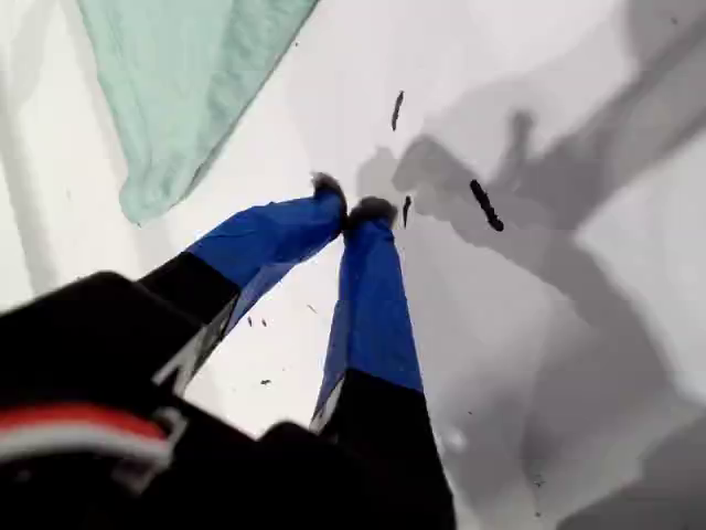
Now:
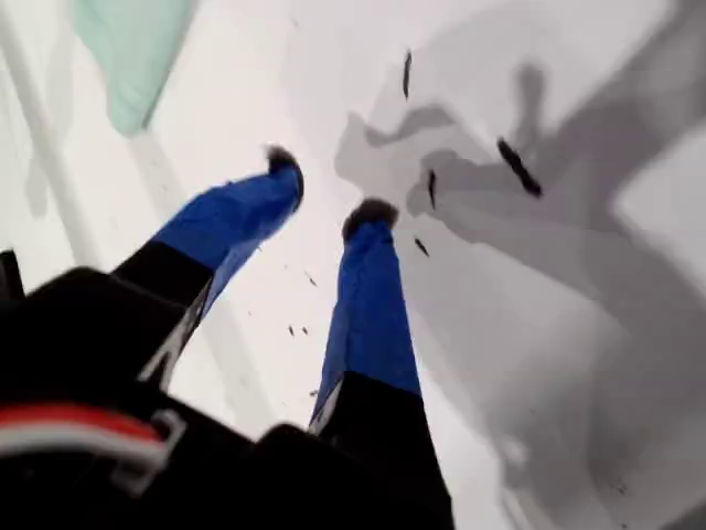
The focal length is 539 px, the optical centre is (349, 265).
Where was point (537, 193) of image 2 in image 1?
[500, 230]
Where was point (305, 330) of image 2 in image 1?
[264, 327]
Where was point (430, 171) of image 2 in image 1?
[407, 196]
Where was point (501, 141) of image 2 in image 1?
[474, 182]
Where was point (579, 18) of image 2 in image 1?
[555, 84]
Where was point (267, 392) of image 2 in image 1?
[218, 382]
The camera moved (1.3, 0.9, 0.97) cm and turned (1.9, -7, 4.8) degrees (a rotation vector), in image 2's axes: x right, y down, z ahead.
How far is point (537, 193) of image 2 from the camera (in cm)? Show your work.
Match in image 1: (500, 230)
Lens distortion: small
With the camera's turn undone = (500, 230) rotated by (-1.9, 7, -4.8) degrees = (571, 231)
Disparity in y = 231 - 193 = 38 px
Pixels from centre = 231 - 265 = -34 px
Depth = (focal length · move down - pixels from centre · move ahead) / disparity = (539 · 0.9 - (-34) · 0.97) / 38 = (485.1 - (-32.98)) / 38 = 518.08 / 38 = 13.6 cm
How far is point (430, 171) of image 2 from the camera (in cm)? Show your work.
Match in image 1: (407, 196)
Lens distortion: small
With the camera's turn undone = (407, 196) rotated by (-1.9, 7, -4.8) degrees = (469, 205)
Disparity in x = 469 - 430 = 39 px
Pixels from centre = 469 - 349 = 120 px
Depth = (focal length · move right - pixels from centre · move ahead) / disparity = (539 · 1.3 - 120 · 0.97) / 39 = (700.7 - 116.4) / 39 = 584.3 / 39 = 15.0 cm
